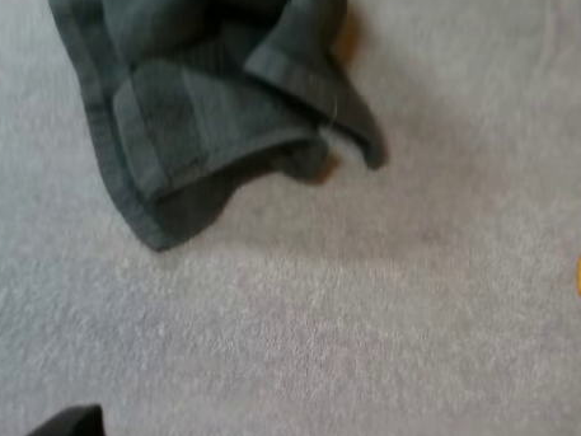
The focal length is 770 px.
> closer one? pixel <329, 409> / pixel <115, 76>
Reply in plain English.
Between pixel <329, 409> and pixel <115, 76>, the one that comes first in depth is pixel <329, 409>.
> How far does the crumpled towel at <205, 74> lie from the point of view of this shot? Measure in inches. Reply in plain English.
The camera depth at the crumpled towel at <205, 74> is 19.5 inches.
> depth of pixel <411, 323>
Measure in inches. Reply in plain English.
From the lens, pixel <411, 323> is about 17.9 inches away.
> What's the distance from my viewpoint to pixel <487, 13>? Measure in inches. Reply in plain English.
The estimated depth of pixel <487, 13> from the camera is 22.9 inches.
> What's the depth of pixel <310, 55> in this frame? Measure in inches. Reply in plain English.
Pixel <310, 55> sits 18.2 inches from the camera.
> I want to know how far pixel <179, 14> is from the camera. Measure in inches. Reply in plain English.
The camera sees pixel <179, 14> at a depth of 20.2 inches.
